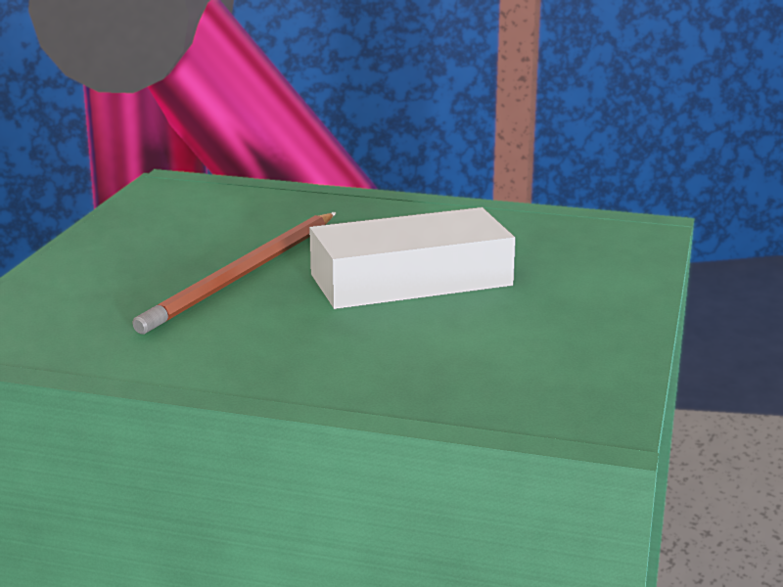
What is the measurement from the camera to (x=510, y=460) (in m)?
0.42

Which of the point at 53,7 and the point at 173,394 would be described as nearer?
the point at 173,394

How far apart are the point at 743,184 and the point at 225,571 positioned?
403.7 cm

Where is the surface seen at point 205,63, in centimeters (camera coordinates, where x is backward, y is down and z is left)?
(-76.6, -13.7, 11.1)

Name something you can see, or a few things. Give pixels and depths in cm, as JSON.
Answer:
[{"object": "pencil", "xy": [226, 275], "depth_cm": 53.9}]

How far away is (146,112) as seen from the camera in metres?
0.79

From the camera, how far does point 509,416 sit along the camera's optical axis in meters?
0.44

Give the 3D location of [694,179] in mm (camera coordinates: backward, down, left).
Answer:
(-4243, -376, -1000)

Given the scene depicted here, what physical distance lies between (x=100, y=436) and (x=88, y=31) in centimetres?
36.3

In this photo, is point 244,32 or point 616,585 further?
point 244,32

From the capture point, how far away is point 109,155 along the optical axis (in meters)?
0.80

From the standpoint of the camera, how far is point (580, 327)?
0.51 m

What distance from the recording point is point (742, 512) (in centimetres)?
137.2

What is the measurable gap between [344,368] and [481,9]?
351.8cm

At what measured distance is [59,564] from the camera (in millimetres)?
492

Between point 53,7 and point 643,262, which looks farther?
point 53,7

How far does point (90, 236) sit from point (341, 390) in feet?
0.63

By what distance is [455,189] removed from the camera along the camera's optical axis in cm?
408.8
